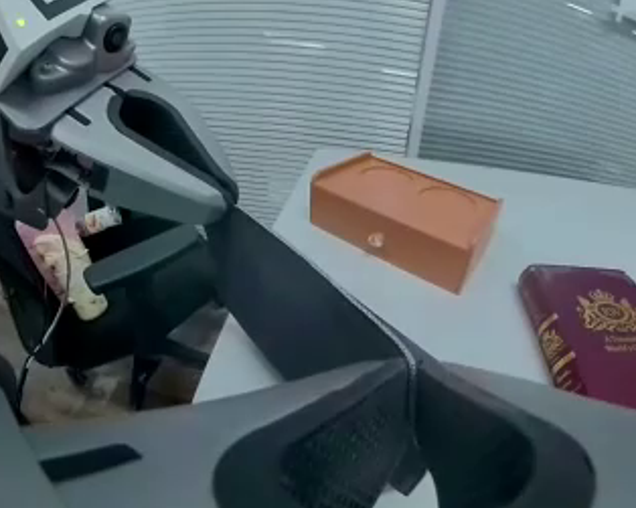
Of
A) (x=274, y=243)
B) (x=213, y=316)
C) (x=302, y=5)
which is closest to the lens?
(x=274, y=243)

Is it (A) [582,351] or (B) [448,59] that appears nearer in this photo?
(A) [582,351]

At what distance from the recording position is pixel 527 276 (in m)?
0.304

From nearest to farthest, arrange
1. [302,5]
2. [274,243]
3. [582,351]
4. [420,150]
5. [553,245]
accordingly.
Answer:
[274,243], [582,351], [553,245], [302,5], [420,150]

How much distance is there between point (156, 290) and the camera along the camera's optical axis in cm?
67.5

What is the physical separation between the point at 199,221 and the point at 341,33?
752 mm

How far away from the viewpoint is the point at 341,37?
68.9 cm

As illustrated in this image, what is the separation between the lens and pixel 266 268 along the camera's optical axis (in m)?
0.175

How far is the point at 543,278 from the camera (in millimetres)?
285

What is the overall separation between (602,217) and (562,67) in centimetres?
49.5

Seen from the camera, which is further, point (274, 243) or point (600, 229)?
point (600, 229)

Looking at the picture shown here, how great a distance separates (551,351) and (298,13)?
89.6 cm

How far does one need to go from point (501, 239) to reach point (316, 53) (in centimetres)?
67.7

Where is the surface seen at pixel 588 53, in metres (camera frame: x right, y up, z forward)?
(0.740, 0.577, 0.520)

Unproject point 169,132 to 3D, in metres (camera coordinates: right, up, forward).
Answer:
(-0.100, 0.074, 0.191)

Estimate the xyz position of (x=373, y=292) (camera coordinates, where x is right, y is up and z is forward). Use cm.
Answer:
(6.3, -4.6, 35.4)

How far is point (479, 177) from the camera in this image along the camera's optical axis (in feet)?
1.974

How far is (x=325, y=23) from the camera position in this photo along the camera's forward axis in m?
0.675

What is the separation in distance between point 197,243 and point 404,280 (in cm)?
46.5

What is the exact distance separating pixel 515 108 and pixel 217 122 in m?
0.909

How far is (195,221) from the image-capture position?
0.181 meters

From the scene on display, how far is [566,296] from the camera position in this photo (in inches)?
10.23

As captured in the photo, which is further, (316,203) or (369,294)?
(316,203)
